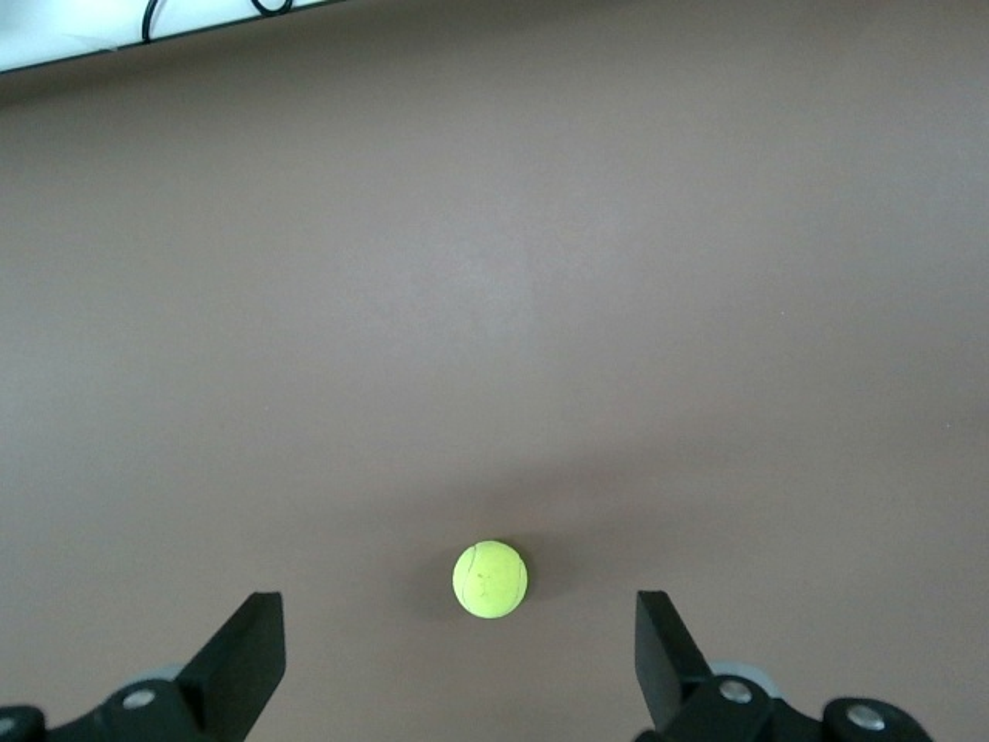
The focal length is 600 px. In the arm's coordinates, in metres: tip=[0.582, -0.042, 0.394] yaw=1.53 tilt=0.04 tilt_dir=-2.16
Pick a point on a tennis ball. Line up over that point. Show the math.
Tennis ball: pixel (489, 572)
Where the gripper would land: (503, 416)
Offset right in the image ≈ -0.013 m
Offset up in the image ≈ -0.126 m
Image right, in the arm's axes = (cos(yaw), sin(yaw)) = (cos(1.53), sin(1.53)) = (0.041, 0.999)
Image up, in the arm's axes = (-sin(yaw), cos(yaw)) = (-0.999, 0.041)
Move = offset right × image right + offset up × image up = -0.013 × (0.041, 0.999) + (-0.126) × (-0.999, 0.041) = (0.125, -0.018) m
New position = tip + move = (0.582, -0.042) + (0.125, -0.018) = (0.707, -0.060) m
Distance to move = √(0.125² + (-0.018)²) = 0.126 m
Lined up before the move (within 0.02 m)? 0.126 ≥ 0.02, so no
